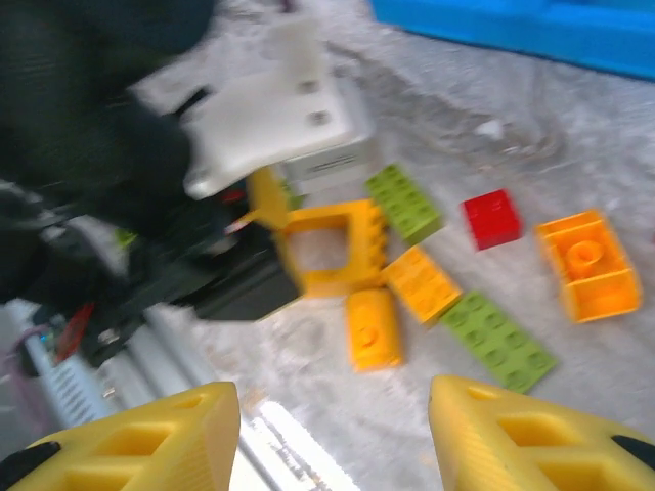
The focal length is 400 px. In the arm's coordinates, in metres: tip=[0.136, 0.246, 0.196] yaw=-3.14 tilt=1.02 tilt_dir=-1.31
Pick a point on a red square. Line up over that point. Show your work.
Red square: pixel (494, 222)
Where the gripper would land: (452, 442)
Gap right in the picture ≈ 0.053 m
Gap up in the picture ≈ 0.128 m
Picture right, in the arm's axes = (cos(yaw), sin(yaw)) = (cos(-3.14), sin(-3.14)) = (-1.000, -0.002)
Picture up, in the arm's axes = (-sin(yaw), cos(yaw)) = (0.002, -1.000)
Move = gap right · picture right + gap up · picture up = 0.053 · (-1.000, -0.002) + 0.128 · (0.002, -1.000) = (-0.053, -0.128) m
Goal = tip + move = (0.136, 0.246) + (-0.053, -0.128) = (0.083, 0.118) m
Length of the move = √((-0.053)² + (-0.128)²) = 0.139 m
Lined up to begin with (within 0.02 m)? 0.139 ≥ 0.02, so no
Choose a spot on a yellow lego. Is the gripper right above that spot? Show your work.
Yellow lego: pixel (417, 280)
Where the gripper would land: (452, 442)
Gap right in the picture ≈ -0.004 m
Gap up in the picture ≈ 0.097 m
Picture right, in the arm's axes = (cos(yaw), sin(yaw)) = (cos(-3.14), sin(-3.14)) = (-1.000, -0.002)
Picture up, in the arm's axes = (-sin(yaw), cos(yaw)) = (0.002, -1.000)
Move = gap right · picture right + gap up · picture up = -0.004 · (-1.000, -0.002) + 0.097 · (0.002, -1.000) = (0.004, -0.097) m
Goal = tip + move = (0.136, 0.246) + (0.004, -0.097) = (0.140, 0.149) m
Length of the move = √(0.004² + (-0.097)²) = 0.097 m
Lined up (within 0.02 m)? 0.097 ≥ 0.02, so no
